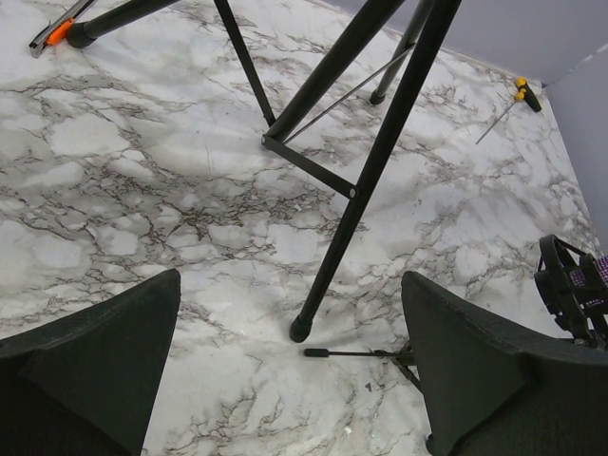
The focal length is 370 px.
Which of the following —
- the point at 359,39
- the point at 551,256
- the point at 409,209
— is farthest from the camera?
the point at 409,209

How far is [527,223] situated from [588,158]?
0.933 ft

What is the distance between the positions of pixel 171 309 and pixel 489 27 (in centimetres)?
72.1

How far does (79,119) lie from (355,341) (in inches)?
12.93

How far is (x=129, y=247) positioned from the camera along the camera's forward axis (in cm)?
30.5

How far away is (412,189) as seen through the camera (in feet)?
1.615

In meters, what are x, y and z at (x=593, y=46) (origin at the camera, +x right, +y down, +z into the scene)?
(0.564, -0.368, 0.728)

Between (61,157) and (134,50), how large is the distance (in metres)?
0.134

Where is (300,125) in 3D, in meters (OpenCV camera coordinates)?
(-0.008, -0.124, 0.432)

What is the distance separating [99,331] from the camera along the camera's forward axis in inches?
3.56

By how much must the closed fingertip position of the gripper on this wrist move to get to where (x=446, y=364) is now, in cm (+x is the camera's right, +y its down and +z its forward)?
(4.5, 1.8, -4.7)

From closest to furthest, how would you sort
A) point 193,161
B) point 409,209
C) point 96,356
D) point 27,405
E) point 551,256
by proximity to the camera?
point 27,405, point 96,356, point 551,256, point 193,161, point 409,209

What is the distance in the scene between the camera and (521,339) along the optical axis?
0.079m

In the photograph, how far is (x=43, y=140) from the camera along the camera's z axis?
298 millimetres

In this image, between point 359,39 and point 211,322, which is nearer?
point 359,39

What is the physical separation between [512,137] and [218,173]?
556 mm

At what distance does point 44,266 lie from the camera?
0.895ft

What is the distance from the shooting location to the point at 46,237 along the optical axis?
0.279 metres

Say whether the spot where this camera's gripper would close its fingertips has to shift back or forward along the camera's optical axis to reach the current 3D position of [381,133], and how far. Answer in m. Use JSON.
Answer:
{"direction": "forward", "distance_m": 0.086}

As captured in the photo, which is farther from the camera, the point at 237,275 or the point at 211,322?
the point at 237,275

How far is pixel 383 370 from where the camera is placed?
0.386m

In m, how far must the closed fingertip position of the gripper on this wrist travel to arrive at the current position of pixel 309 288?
0.227

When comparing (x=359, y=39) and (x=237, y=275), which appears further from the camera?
(x=237, y=275)

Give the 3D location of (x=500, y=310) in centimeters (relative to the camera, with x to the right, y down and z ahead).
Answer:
(26.3, 10.6, 50.4)

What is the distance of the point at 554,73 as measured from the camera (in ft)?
2.570

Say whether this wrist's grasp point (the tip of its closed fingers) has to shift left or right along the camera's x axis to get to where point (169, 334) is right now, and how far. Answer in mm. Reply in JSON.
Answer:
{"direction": "left", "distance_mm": 44}

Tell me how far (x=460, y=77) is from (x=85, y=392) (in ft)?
2.324
